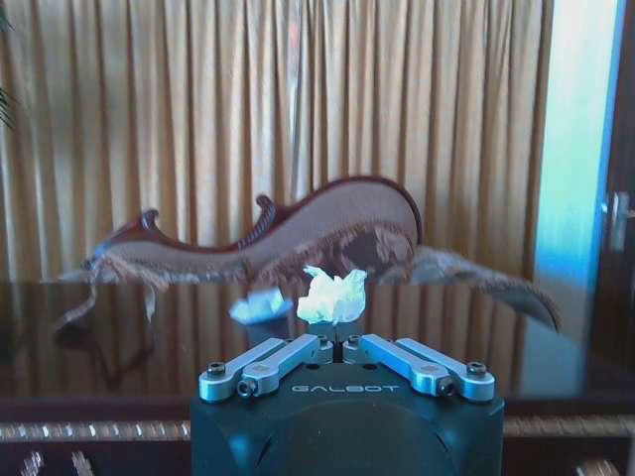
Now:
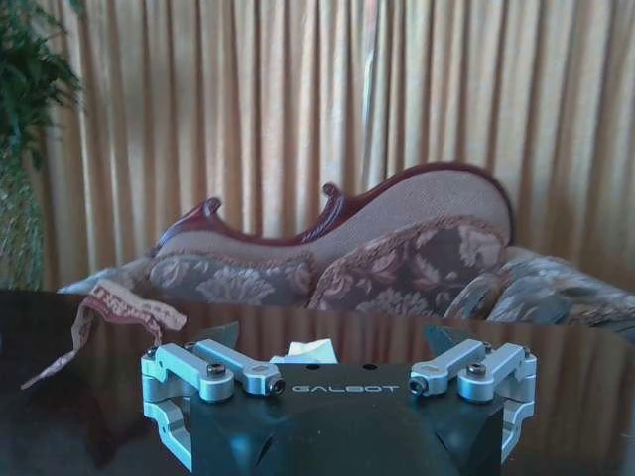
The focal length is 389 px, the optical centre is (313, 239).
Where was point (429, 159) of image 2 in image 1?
[349, 174]
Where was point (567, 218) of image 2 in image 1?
[463, 224]
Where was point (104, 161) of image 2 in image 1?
[27, 174]
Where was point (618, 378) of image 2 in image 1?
[465, 305]
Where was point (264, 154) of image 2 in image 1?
[198, 169]
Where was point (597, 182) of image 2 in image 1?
[485, 194]
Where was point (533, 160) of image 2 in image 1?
[435, 175]
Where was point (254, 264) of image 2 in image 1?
[193, 270]
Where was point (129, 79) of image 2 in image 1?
[56, 93]
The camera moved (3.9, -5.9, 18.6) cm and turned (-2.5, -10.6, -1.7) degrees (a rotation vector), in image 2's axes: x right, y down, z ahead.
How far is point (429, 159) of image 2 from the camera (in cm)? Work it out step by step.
In image 1: (349, 174)
Lens distortion: small
Corrected for the turn = (349, 174) rotated by (2.5, 10.6, 1.7) degrees = (427, 156)
Shift in y = 156 − 159 = -3 px, too small to triangulate
Depth ≈ 222.6 cm
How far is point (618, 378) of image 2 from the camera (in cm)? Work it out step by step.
In image 1: (465, 305)
Lens distortion: small
Corrected for the turn = (465, 305) rotated by (2.5, 10.6, 1.7) degrees = (552, 299)
Shift in y = 299 − 378 = -79 px
Pixels from centre = 299 − 239 = 60 px
Depth = (focal length × move down − pixels from centre × move ahead) ÷ shift = (389 × (-5.9) − 60 × 18.6) ÷ (-79) = (-2295.1 − 1116) ÷ (-79) = -3411.1 ÷ (-79) = 43.2 cm
